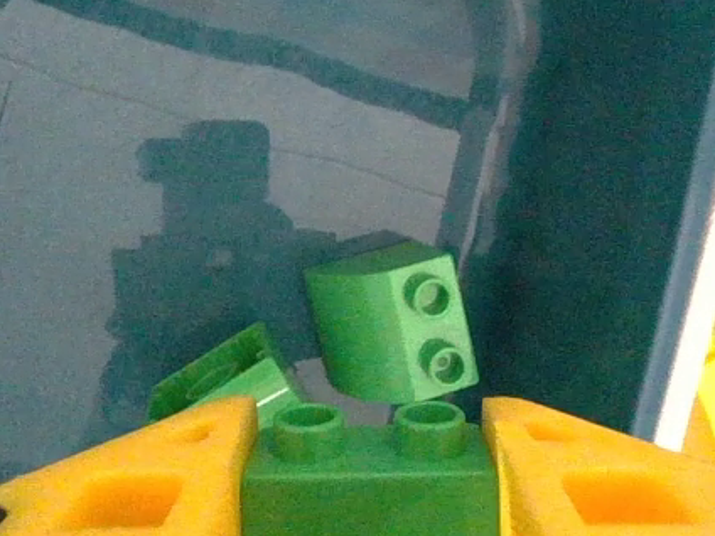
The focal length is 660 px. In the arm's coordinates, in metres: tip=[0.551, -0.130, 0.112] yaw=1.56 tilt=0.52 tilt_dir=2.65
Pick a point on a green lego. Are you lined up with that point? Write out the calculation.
Green lego: at (366, 506)
Spot straight below the gripper: (370, 434)
Error right in the picture ≈ -0.005 m
Error up in the picture ≈ -0.003 m
Picture right, in the arm's axes = (cos(yaw), sin(yaw)) = (cos(1.56), sin(1.56)) = (0.011, 1.000)
Picture up, in the arm's axes = (-sin(yaw), cos(yaw)) = (-1.000, 0.011)
Move = error right × picture right + error up × picture up = -0.005 × (0.011, 1.000) + (-0.003) × (-1.000, 0.011) = (0.003, -0.005) m
New position = tip + move = (0.551, -0.130) + (0.003, -0.005) = (0.554, -0.135) m
Distance to move = √(0.003² + (-0.005)²) = 0.006 m
Lined up (within 0.02 m)? 0.006 < 0.02, so yes
